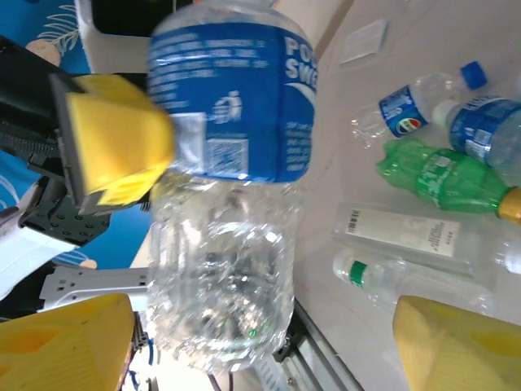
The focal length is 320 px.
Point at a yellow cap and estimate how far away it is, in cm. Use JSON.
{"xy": [509, 209], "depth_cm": 27.7}
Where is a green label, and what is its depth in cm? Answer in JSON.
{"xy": [444, 160], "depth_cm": 32.0}
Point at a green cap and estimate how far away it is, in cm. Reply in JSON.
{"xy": [356, 269], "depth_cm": 36.7}
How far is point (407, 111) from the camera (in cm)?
38.9
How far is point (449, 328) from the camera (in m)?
0.070
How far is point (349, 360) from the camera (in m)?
0.387
